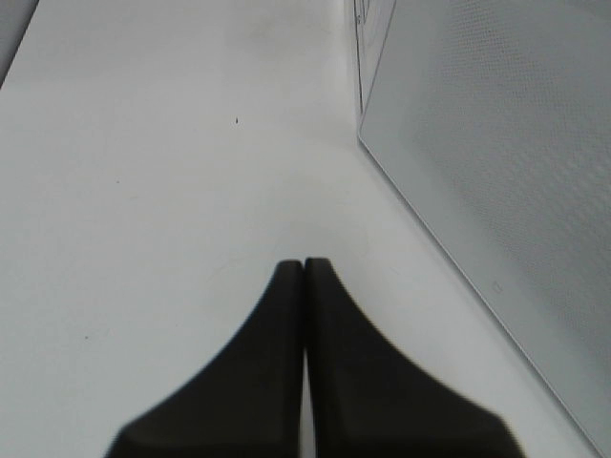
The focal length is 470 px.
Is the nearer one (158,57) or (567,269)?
(567,269)

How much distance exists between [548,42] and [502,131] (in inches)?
2.44

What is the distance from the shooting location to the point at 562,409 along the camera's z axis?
1.098ft

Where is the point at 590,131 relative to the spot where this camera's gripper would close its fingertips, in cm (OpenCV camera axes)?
(13.5, -6.8, 10.3)

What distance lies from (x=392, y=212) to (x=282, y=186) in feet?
0.32

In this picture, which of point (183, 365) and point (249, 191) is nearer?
point (183, 365)

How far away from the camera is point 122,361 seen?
33.1 cm

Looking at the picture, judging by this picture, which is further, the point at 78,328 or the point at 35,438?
the point at 78,328

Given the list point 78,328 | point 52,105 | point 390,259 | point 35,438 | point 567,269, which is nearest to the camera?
point 567,269

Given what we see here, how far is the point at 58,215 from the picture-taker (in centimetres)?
38.5

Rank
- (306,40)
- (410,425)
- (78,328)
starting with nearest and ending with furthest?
1. (410,425)
2. (78,328)
3. (306,40)

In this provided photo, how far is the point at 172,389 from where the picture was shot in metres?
0.32

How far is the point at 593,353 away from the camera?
0.906 feet

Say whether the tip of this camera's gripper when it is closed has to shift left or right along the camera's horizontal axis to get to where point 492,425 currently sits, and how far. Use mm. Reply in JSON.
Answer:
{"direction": "right", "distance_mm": 22}

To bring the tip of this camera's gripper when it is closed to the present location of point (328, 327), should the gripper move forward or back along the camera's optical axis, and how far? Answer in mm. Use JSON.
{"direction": "back", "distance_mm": 35}

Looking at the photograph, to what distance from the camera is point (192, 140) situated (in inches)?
16.96

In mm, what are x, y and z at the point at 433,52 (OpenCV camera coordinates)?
(83, -99, 301)

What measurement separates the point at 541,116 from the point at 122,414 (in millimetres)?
312

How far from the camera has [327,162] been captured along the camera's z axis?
0.43m

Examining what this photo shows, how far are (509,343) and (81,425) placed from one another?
0.30 metres

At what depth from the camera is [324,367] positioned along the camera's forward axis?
76 mm

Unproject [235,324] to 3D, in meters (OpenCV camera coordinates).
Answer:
(-0.050, 0.086, 0.349)

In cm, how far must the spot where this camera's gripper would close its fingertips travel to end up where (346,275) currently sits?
25.7

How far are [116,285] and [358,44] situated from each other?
1.045ft

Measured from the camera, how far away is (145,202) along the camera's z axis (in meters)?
0.40

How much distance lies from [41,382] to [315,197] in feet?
0.80

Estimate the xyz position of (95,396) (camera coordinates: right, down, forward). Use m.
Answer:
(-0.139, 0.126, 0.319)
